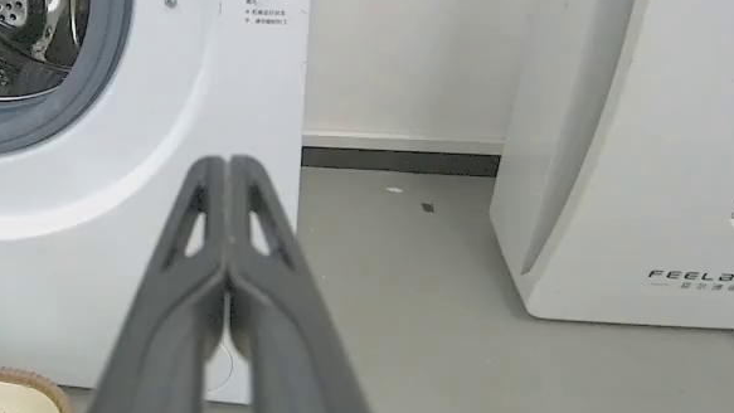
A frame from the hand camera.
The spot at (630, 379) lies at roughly 32 inches from the camera.
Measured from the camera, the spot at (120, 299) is 22 inches away.
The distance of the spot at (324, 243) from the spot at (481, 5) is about 17 inches.
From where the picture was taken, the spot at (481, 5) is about 38 inches away.
